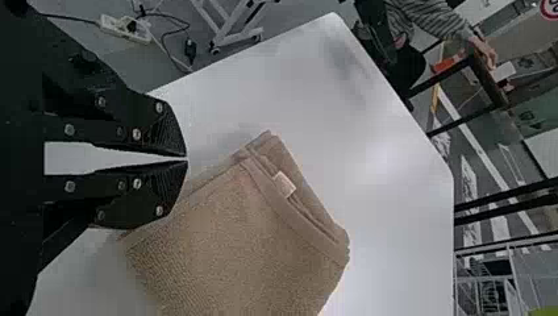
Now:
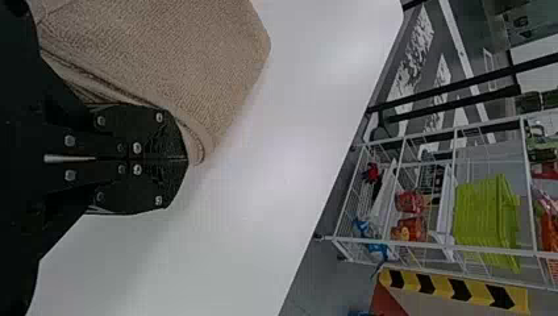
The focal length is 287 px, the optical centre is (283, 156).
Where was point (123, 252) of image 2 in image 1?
out of view
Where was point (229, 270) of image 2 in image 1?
out of view
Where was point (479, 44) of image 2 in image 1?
[493, 140]
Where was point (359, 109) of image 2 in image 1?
[451, 280]
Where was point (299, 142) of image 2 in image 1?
out of view
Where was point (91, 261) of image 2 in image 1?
out of view
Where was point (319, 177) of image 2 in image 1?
out of view
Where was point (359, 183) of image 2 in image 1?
hidden
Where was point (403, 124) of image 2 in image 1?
hidden
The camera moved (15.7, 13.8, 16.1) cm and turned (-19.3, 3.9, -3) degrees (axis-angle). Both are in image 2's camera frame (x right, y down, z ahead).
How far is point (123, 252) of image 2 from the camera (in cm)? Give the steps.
Match in image 1: out of view, so can't triangulate
Depth ~ 20.7 cm
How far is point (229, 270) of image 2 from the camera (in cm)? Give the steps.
Match in image 1: out of view, so can't triangulate
Depth ~ 26.6 cm
